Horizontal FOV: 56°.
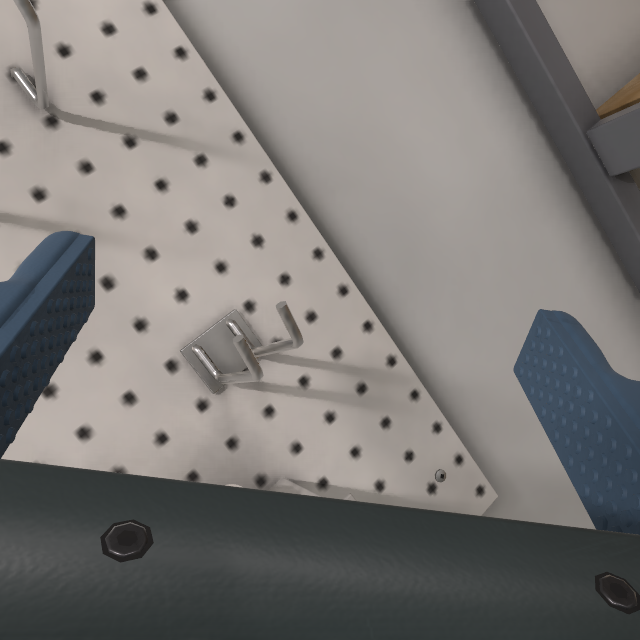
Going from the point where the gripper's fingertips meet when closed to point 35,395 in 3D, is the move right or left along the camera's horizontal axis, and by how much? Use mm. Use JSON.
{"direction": "left", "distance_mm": 55}

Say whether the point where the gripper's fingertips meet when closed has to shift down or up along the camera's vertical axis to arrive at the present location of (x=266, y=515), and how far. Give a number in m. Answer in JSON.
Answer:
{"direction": "down", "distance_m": 0.024}

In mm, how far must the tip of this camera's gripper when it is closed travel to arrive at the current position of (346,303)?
189

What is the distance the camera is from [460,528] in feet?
0.217

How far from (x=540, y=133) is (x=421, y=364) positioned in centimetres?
20.1

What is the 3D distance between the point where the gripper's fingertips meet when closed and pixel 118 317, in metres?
0.168

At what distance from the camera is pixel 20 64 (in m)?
0.280

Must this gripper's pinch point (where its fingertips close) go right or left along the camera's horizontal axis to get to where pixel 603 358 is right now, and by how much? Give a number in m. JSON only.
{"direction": "right", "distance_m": 0.065}

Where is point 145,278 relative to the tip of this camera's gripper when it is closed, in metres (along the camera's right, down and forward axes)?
(-0.086, -0.017, 0.144)

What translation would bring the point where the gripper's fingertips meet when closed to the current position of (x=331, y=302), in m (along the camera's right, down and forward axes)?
(0.007, -0.007, 0.184)

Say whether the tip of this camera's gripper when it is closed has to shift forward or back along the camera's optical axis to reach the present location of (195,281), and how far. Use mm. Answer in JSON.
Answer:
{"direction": "forward", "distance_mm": 154}

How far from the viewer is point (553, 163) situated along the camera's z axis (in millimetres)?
446

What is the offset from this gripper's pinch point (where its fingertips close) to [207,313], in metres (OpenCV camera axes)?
(-0.058, 0.000, 0.155)

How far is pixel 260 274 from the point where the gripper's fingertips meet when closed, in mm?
173

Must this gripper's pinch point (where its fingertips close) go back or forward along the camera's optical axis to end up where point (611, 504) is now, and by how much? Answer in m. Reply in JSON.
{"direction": "back", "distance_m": 0.040}

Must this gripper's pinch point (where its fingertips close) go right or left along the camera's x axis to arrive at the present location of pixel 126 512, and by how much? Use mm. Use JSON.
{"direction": "left", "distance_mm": 19}

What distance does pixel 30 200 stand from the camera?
10.93 inches

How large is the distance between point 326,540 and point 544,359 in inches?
4.01

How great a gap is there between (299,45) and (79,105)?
145 mm

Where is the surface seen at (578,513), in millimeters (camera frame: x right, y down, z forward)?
(187, 140, 433)
